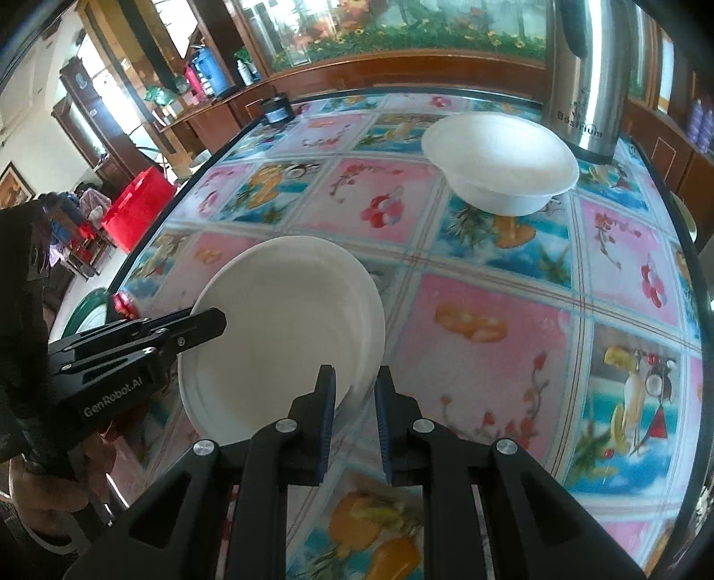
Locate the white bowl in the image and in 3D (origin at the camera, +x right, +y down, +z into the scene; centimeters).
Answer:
(499, 165), at (16.2, -15.2, 24.9)

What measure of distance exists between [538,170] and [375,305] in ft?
0.790

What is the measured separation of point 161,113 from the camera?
1.201m

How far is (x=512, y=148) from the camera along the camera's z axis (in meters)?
0.225

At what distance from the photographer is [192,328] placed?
143mm

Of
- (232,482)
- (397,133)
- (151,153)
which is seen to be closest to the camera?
(232,482)

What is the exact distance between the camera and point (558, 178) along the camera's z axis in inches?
6.80

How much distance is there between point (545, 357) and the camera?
15.3cm

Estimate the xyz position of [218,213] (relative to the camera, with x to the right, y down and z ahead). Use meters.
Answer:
(-0.189, -0.123, 0.336)

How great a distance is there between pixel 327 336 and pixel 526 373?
134 millimetres

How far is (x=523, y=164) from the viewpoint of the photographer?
0.748 ft

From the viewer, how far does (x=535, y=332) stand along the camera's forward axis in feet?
0.536

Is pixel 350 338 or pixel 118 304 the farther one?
pixel 118 304

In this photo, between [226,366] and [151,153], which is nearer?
[226,366]

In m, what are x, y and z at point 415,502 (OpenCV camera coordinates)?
(0.037, 0.122, 0.132)

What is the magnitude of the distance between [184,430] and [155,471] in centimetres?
6.4

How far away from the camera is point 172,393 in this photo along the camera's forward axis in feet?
0.695

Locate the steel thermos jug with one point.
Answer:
[584,76]

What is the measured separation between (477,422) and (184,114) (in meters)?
2.052
